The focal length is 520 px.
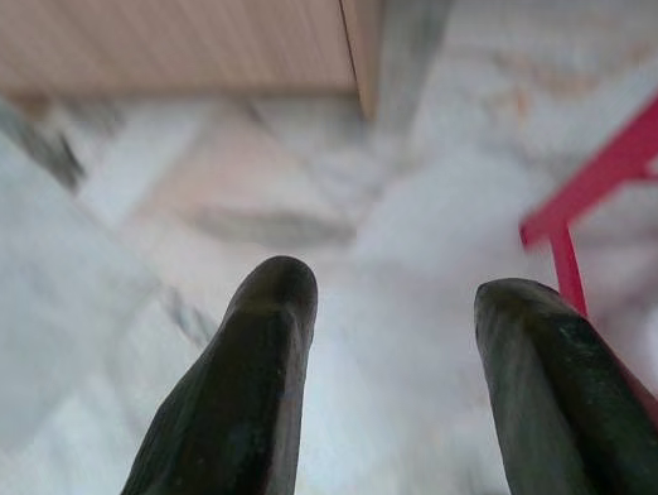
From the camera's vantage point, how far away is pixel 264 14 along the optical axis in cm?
57.5

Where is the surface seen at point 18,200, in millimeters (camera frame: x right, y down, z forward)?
(-489, -74, 831)

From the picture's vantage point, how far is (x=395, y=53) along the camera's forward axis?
811mm

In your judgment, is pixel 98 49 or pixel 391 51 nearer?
pixel 98 49

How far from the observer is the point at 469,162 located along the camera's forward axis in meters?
0.719

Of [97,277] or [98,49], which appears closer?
[98,49]

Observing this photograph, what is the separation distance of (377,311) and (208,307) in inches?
9.14

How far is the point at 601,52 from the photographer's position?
77.4 centimetres

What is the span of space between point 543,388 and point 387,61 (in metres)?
0.808

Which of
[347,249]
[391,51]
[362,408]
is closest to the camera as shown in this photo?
[362,408]

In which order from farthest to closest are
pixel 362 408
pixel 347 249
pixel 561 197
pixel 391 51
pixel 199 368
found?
pixel 391 51 → pixel 347 249 → pixel 362 408 → pixel 561 197 → pixel 199 368

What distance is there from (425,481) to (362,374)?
14.7 centimetres

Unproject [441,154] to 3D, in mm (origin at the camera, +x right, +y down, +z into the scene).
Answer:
(163, -134, 732)

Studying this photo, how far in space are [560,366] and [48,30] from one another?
0.738 m

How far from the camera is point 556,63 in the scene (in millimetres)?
773

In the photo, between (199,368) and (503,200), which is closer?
(199,368)

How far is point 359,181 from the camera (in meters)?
0.738

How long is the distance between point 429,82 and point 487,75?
0.090m

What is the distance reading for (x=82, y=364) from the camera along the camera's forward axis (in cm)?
71.6

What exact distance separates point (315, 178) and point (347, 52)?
0.193 metres

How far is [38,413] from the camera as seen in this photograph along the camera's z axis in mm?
698

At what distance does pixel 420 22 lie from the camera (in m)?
0.826

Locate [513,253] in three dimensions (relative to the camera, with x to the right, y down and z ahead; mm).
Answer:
(245, 7, 661)
